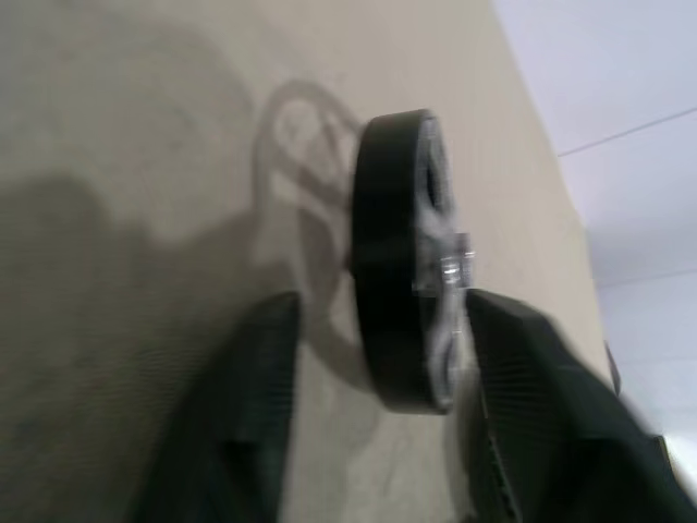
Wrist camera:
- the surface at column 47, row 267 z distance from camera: 3 in.
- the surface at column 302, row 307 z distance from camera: 5 in.
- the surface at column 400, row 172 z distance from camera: 4 in.
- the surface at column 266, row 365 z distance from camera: 3 in.
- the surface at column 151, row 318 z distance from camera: 3 in.
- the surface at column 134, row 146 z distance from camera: 3 in.
